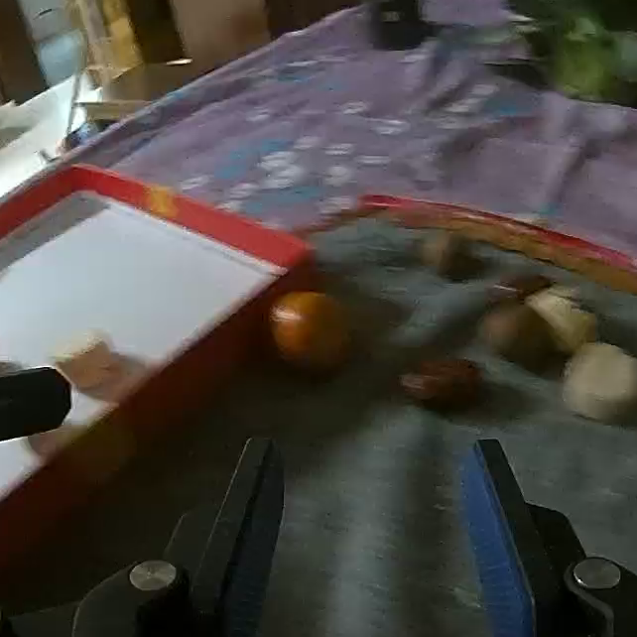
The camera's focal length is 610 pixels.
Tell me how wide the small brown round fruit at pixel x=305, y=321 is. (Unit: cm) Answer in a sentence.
In reality, the small brown round fruit at pixel x=305, y=321 is 3.1 cm wide.
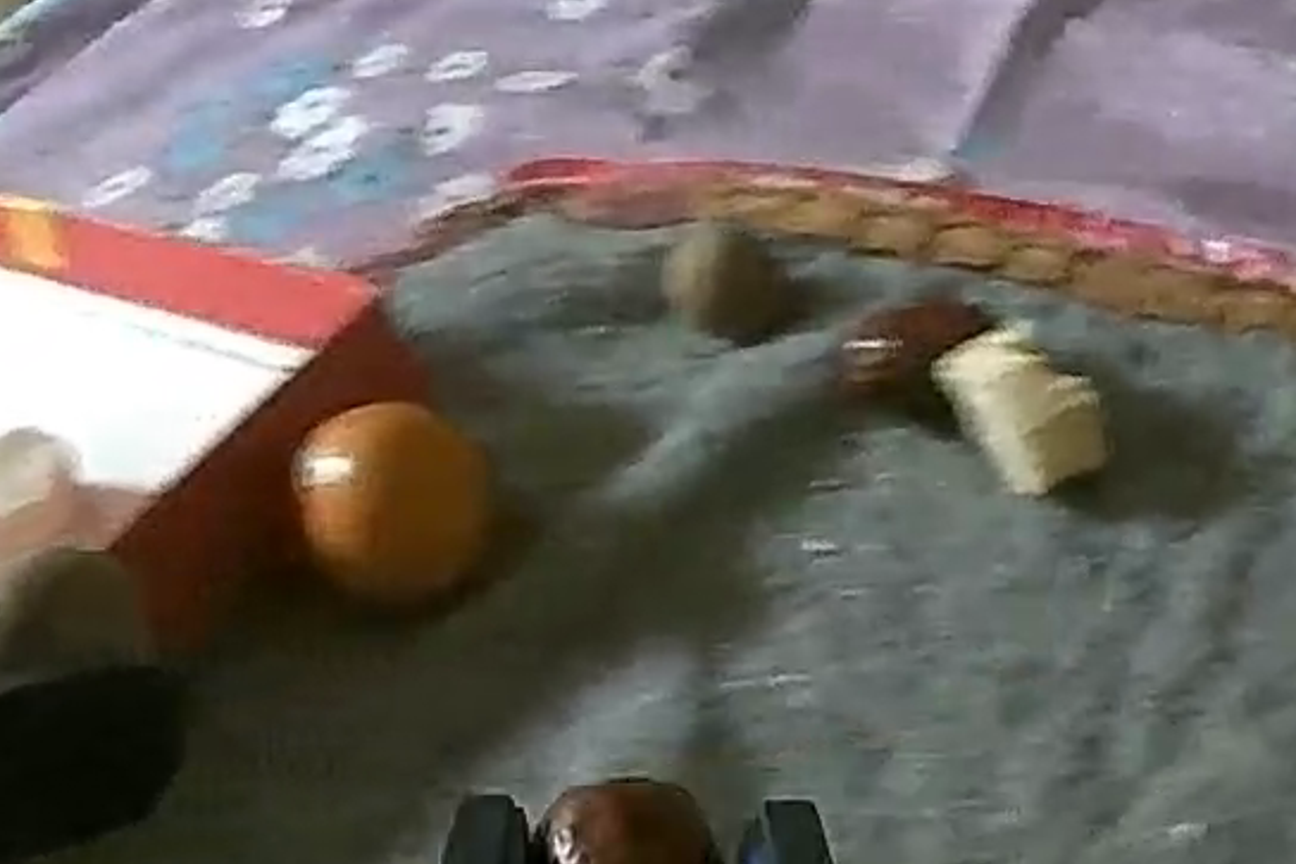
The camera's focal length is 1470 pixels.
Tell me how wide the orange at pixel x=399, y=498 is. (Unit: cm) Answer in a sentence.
In reality, the orange at pixel x=399, y=498 is 3.2 cm wide.
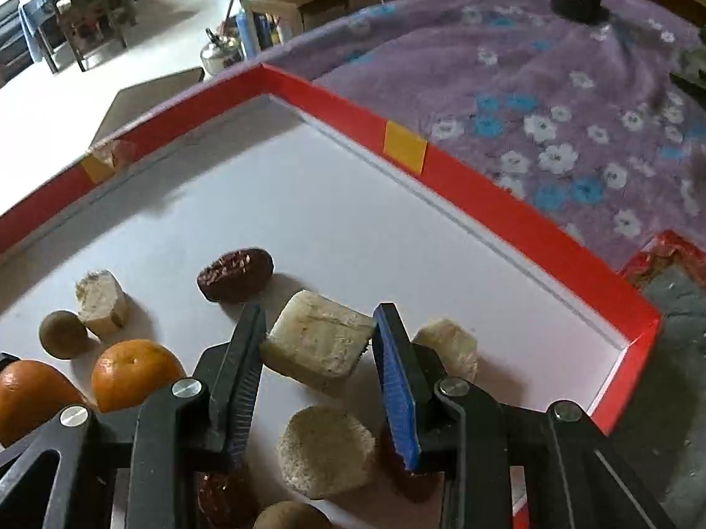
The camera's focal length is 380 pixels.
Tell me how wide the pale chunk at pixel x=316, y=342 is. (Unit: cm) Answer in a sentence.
In reality, the pale chunk at pixel x=316, y=342 is 2.6 cm wide.
